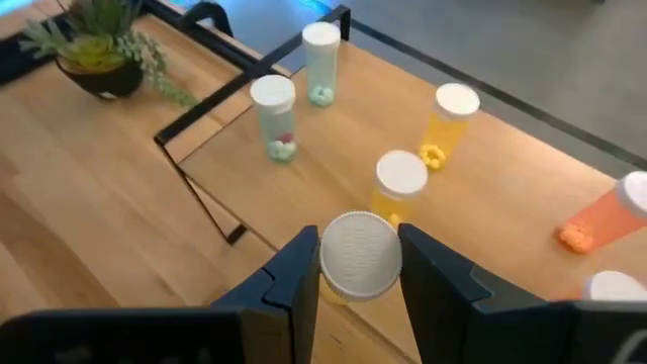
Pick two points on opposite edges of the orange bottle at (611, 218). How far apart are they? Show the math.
Actual span ≈ 2.4 cm
Edges: (597, 199), (625, 235)
Span in the image = sqrt((625 - 597)^2 + (235 - 199)^2) = 46 px
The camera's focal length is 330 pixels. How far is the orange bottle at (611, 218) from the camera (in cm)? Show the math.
Depth = focal length * actual span / span in the image = 330 * 2.4 / 46 = 17.2 cm
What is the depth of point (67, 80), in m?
0.49
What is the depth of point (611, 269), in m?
0.20
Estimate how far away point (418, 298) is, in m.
0.08
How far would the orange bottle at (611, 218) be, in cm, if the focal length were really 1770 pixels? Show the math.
Depth = focal length * actual span / span in the image = 1770 * 2.4 / 46 = 92.3 cm
